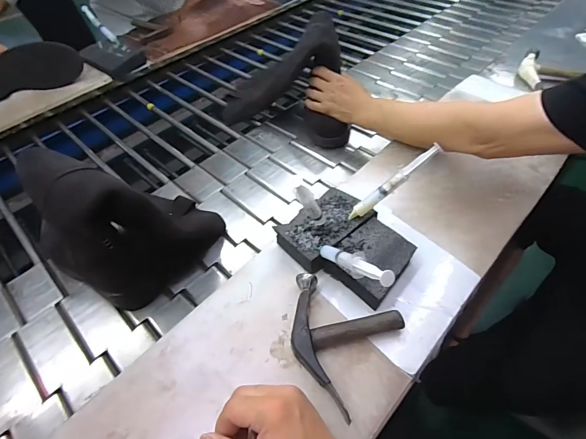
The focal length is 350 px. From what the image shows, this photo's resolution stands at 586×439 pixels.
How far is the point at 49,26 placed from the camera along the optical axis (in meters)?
1.571

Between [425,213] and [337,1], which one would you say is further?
[337,1]

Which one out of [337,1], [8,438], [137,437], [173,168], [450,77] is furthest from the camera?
[337,1]

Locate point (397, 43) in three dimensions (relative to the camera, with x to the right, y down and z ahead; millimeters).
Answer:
(311, -525, 1039)

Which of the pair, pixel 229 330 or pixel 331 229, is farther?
pixel 331 229

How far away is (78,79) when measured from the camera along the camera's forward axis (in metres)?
0.882

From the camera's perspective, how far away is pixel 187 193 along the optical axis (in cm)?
67.2

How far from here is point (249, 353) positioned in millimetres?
413

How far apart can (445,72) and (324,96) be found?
40.7 centimetres

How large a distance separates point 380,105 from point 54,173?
1.693 ft

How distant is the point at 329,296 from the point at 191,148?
0.842 metres

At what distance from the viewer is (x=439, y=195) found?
547 millimetres

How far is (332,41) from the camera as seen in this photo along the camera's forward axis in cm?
71.9

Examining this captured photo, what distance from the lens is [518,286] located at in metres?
0.970

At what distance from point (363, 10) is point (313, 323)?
1.264 m

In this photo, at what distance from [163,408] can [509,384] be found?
2.587ft

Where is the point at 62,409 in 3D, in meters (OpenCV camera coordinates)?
(-0.291, 0.240, 0.439)

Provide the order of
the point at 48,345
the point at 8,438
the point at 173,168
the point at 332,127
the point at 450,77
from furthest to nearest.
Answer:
the point at 173,168 > the point at 450,77 > the point at 332,127 > the point at 48,345 > the point at 8,438

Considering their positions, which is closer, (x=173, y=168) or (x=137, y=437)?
(x=137, y=437)

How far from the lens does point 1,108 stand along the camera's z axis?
806 mm

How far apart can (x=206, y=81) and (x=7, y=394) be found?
827 millimetres

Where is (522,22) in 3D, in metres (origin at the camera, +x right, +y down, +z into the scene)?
(0.686, -0.588, 1.043)

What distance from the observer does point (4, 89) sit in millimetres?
834
